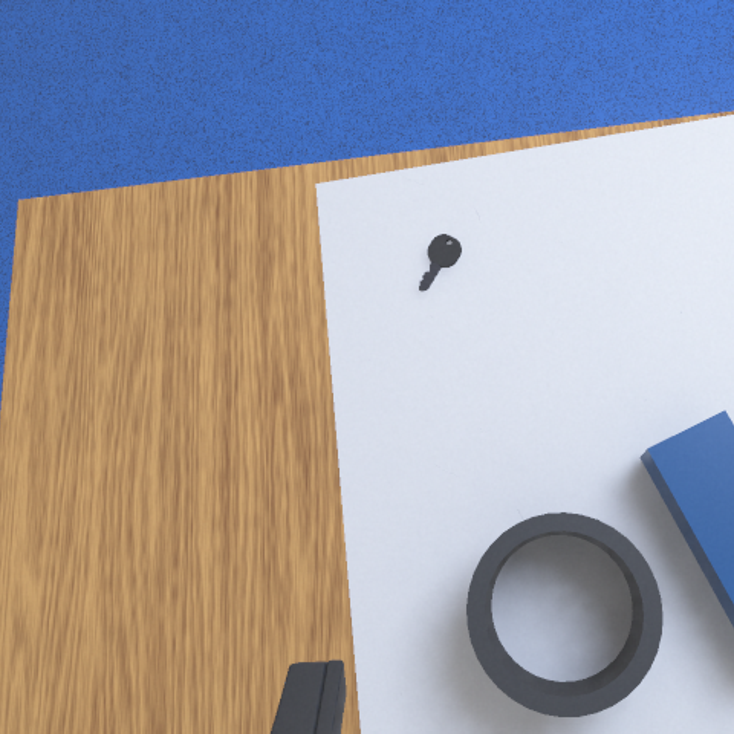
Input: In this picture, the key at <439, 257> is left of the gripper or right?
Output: Hmm, left.
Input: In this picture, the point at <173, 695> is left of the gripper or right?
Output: Hmm, left.
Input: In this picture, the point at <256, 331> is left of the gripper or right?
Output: Hmm, left.
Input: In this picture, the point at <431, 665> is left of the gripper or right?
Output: Hmm, left.
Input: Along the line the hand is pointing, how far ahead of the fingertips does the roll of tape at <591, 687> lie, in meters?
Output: 0.168 m along the approach axis.
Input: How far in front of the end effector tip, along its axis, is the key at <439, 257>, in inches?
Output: Approximately 14.3 in.
